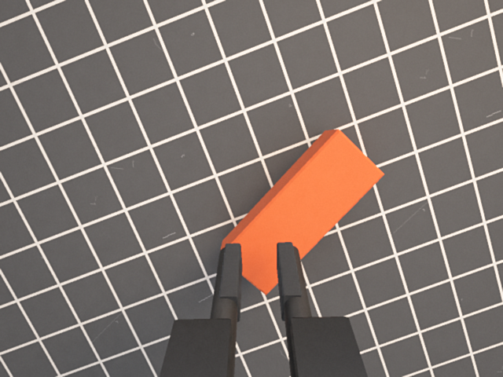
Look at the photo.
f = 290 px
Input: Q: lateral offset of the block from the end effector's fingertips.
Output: 2.6 centimeters right
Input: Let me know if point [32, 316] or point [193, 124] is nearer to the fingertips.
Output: Point [193, 124]
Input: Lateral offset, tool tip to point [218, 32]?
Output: 2.5 centimeters left
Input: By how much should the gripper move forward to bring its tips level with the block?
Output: 2.8 centimeters
